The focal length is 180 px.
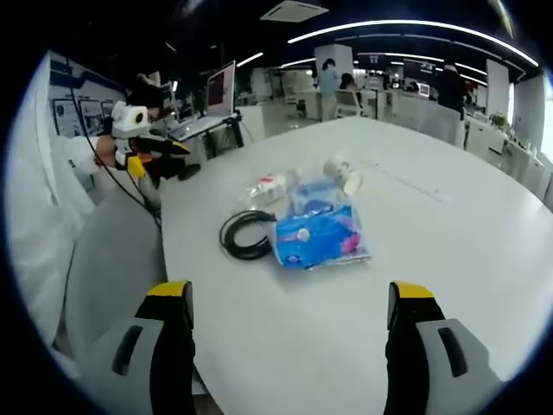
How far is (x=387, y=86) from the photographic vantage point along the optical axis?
97.70 inches

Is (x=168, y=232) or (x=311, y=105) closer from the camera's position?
(x=168, y=232)

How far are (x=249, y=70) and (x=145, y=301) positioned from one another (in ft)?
18.134

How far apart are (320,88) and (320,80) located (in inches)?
6.95

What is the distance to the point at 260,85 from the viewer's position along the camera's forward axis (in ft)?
14.396

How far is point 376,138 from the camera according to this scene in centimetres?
68.5

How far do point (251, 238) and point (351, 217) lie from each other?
0.598ft

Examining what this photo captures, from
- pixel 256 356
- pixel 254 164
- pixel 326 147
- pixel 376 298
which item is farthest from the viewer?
pixel 326 147

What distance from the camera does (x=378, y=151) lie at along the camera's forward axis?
0.574 metres

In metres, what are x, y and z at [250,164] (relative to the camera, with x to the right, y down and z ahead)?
(-0.122, -0.127, 0.606)

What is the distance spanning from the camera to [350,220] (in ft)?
0.923

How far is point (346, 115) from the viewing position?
261.5 cm

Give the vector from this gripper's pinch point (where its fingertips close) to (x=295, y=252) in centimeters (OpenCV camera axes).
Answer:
(0.3, 1.7, 12.7)

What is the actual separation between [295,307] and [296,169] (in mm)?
308

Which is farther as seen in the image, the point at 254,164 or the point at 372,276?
the point at 254,164

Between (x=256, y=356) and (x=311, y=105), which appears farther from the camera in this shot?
(x=311, y=105)

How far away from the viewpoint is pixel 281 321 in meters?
0.203

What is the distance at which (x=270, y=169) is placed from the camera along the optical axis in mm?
553

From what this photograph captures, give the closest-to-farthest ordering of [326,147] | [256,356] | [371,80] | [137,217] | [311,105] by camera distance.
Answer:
[256,356], [137,217], [326,147], [371,80], [311,105]

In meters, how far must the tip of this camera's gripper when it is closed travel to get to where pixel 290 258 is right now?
0.123

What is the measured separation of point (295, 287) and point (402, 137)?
2.645 feet

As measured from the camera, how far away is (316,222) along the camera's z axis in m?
0.278

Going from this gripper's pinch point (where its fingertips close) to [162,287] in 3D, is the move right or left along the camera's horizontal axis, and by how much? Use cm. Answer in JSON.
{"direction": "left", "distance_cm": 8.6}

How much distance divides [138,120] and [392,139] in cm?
88.4

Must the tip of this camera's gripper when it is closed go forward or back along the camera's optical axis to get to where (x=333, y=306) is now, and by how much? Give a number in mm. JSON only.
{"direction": "forward", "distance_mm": 83}

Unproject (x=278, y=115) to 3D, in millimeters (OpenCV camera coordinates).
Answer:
(-208, -2386, 4658)

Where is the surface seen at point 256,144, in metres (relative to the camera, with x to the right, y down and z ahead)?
(-0.132, -0.252, 0.774)
